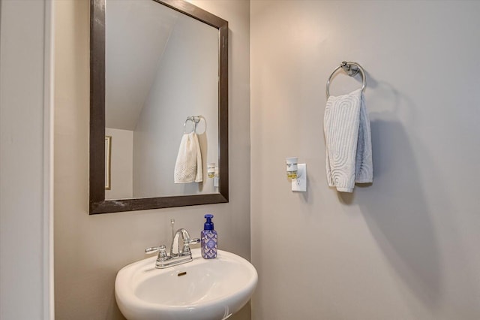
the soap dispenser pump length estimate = 18 centimeters
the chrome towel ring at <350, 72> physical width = 14 centimeters
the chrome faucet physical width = 19 centimeters
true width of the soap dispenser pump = 6 centimeters
